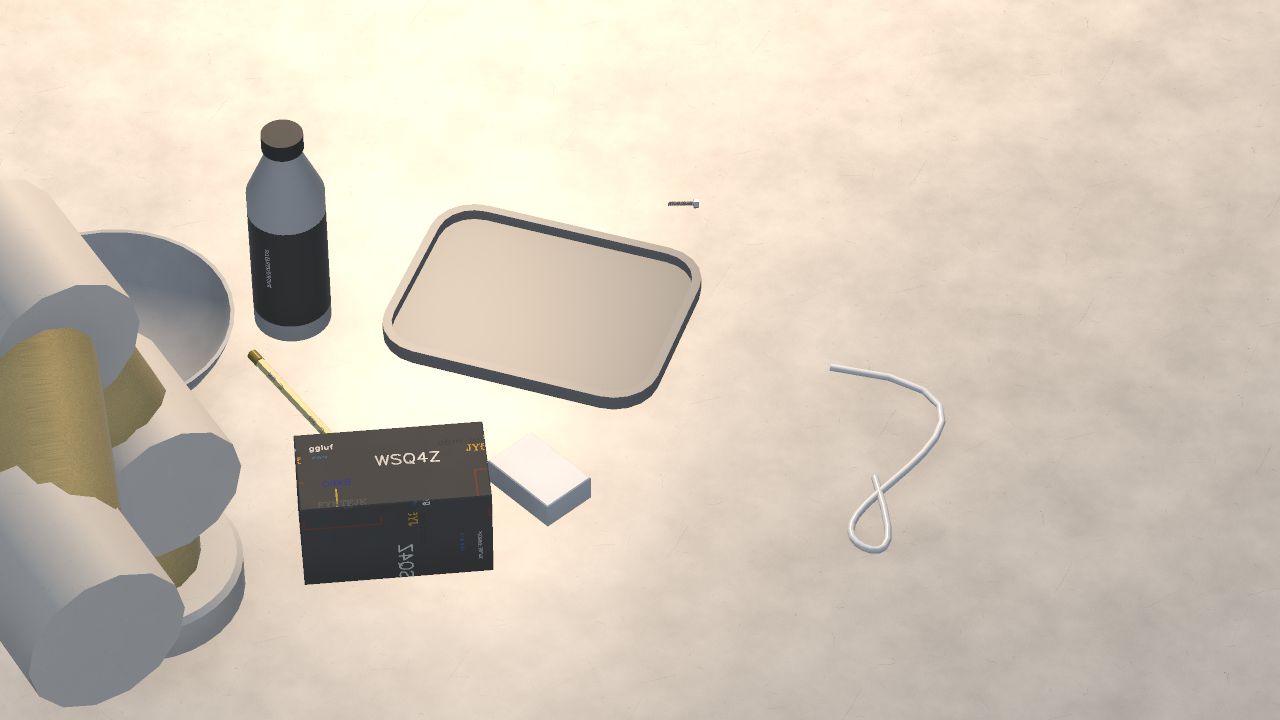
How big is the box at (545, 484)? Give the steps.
True size ≈ 6.6 cm
Opposite edges: (503, 451), (575, 507)
Size in pixels = √((575 - 503)² + (507 - 451)²) = 91 px
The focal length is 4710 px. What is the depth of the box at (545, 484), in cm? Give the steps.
Distance = focal length · true size / size in pixels = 4710 · 6.6 / 91 = 341.6 cm
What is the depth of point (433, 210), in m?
3.497
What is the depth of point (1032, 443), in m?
3.328
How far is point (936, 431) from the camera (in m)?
3.329
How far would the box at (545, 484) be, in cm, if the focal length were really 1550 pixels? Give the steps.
Distance = focal length · true size / size in pixels = 1550 · 6.6 / 91 = 112.4 cm
